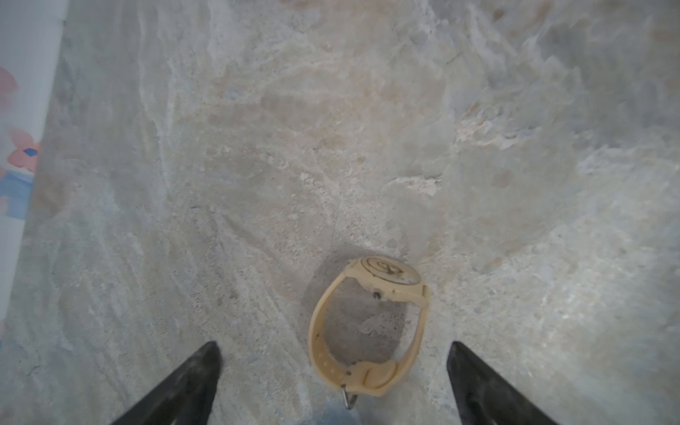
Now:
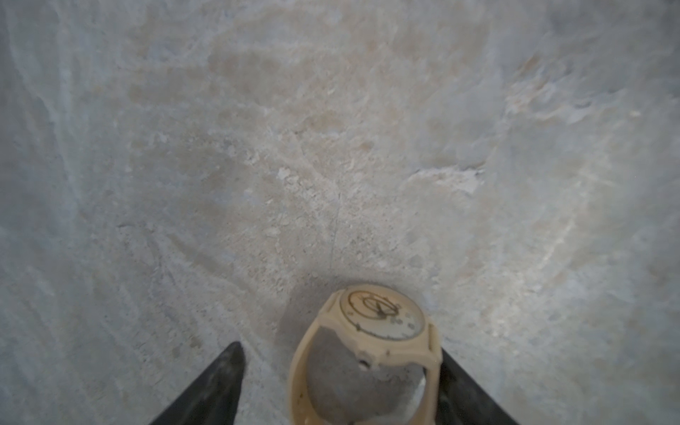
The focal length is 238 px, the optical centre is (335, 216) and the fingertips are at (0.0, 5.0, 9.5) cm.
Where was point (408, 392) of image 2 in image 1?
[384, 344]
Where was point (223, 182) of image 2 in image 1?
[263, 180]
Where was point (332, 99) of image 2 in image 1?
[339, 127]
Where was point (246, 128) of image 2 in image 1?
[281, 144]
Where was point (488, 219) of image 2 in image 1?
[444, 215]
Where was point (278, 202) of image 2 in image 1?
[298, 196]
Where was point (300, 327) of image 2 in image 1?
[307, 287]
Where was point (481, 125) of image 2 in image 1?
[440, 148]
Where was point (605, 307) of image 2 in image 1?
[531, 286]
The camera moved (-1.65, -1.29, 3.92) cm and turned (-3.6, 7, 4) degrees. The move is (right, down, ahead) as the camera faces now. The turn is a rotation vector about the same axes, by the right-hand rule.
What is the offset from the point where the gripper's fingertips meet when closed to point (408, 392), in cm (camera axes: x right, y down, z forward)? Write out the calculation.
Match in image 1: (384, 344)
Lens distortion: small
Corrected for the turn = (384, 344) rotated by (3.6, -7, -4) degrees = (361, 321)
Parallax in y = 321 - 392 = -71 px
Pixels from centre = 321 - 216 = 105 px
Depth = (focal length * move down - pixels from centre * move ahead) / parallax = (238 * (-1.29) - 105 * 3.92) / (-71) = (-307.02 - 411.6) / (-71) = -718.62 / (-71) = 10.1 cm
Right of the camera: about 3.1 cm
Down from the camera: about 7.0 cm
Offset = (right, down, depth) - fingertips = (3.1, 7.0, 10.1) - (0.0, 5.0, 9.5) = (3.1, 2.0, 0.6) cm
Is that point where the fingertips would close? no
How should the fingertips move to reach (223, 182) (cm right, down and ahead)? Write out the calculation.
Match in image 1: (263, 180)
Lens distortion: small, but non-square pixels can throw off triangulation
Estimated depth: about 10.5 cm
Right of the camera = (x - centre x) * depth / focal length = (223 - 335) * 10.5 / 238 = -4.9 cm
Down from the camera = (y - centre y) * depth / focal length = (182 - 216) * 10.5 / 238 = -1.5 cm
Offset = (right, down, depth) - fingertips = (-4.9, -1.5, 10.5) - (0.0, 5.0, 9.5) = (-4.9, -6.5, 1.0) cm
Is that point where the fingertips would close? no
